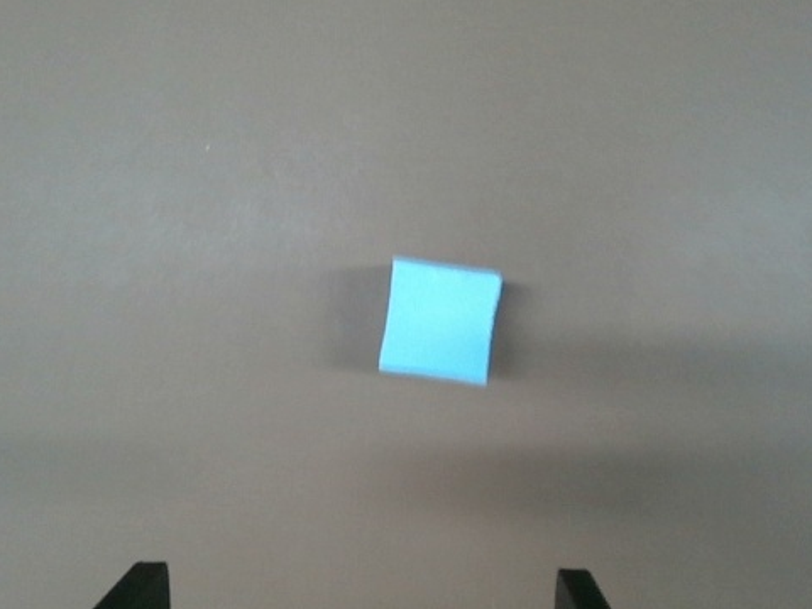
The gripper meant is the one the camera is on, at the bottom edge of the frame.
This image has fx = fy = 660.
<question>Calculate the tool-frame translation, excluding approach, that aligns the gripper with the block at pixel [437, 320]. (in centimetres)</question>
<answer>2.8 cm to the right; 6.6 cm up</answer>
<question>Still short of the block at pixel [437, 320] after the jaws advance 10 cm straight ahead? Yes or no?</question>
<answer>yes</answer>
